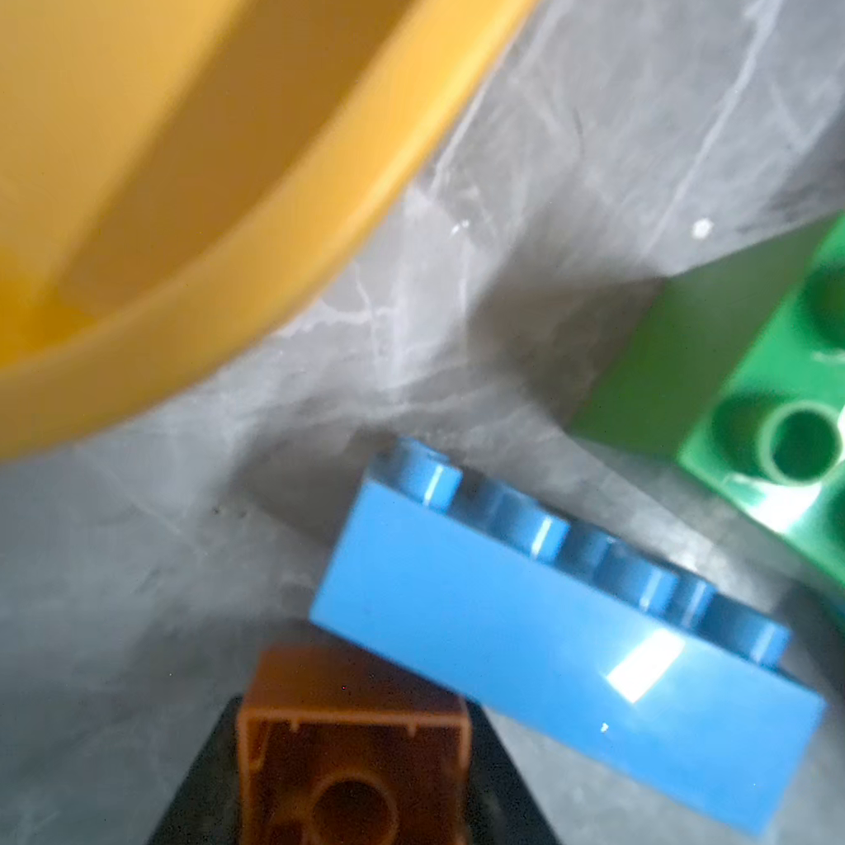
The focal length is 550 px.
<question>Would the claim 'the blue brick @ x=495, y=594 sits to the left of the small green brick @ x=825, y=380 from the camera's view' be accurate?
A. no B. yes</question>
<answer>B</answer>
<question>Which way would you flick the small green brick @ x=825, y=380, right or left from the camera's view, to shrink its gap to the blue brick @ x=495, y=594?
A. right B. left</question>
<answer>B</answer>
